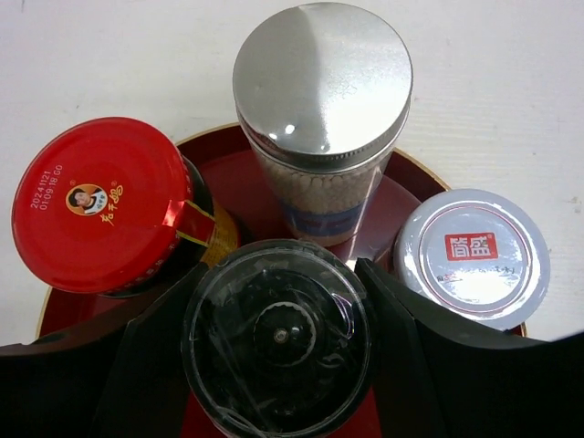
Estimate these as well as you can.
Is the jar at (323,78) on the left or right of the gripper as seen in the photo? right
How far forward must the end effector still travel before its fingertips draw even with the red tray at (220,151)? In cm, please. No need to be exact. about 13 centimetres
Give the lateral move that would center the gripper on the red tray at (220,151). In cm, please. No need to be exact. 5 centimetres to the left
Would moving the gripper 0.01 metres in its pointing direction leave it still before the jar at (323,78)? yes
